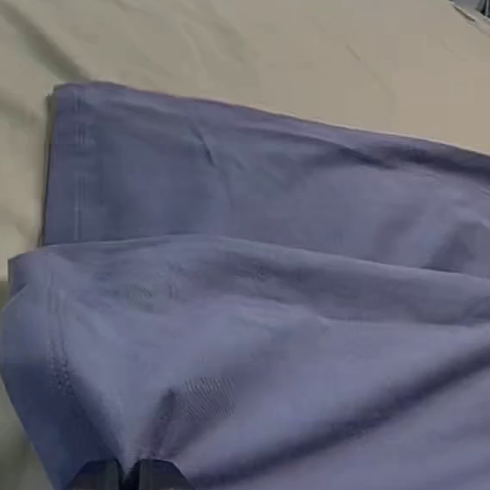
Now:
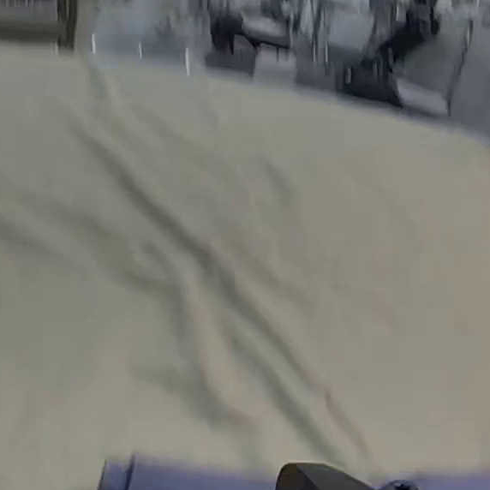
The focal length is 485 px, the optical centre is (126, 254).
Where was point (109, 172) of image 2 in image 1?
[16, 30]
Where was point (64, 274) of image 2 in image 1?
out of view
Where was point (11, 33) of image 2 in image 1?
out of view
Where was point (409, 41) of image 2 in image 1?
out of view
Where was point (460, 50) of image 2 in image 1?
out of view
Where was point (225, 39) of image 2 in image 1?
out of view
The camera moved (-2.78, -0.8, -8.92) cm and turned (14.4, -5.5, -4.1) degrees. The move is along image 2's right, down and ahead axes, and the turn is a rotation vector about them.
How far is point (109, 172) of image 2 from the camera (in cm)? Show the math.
In image 1: (16, 30)
Lens distortion: too large to triangulate
Depth by eye ≈ 53.2 cm
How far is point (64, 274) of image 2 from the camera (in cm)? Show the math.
In image 1: out of view, so can't triangulate
Depth by eye ≈ 37.5 cm
